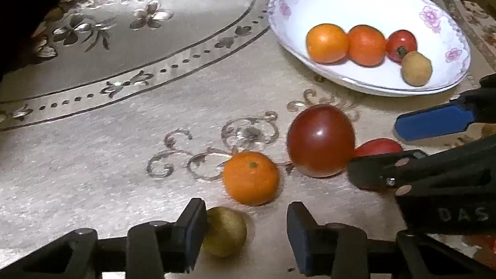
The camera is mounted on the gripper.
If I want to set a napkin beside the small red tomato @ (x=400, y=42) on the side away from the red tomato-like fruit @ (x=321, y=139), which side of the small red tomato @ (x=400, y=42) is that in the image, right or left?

right

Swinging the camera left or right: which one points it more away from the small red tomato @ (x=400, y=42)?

left

